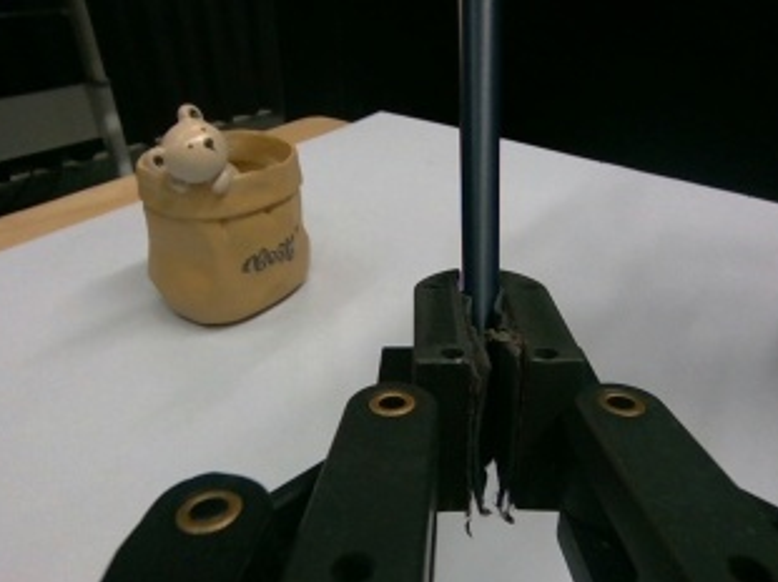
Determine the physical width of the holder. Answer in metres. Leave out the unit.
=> 0.073
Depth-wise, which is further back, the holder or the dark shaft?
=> holder
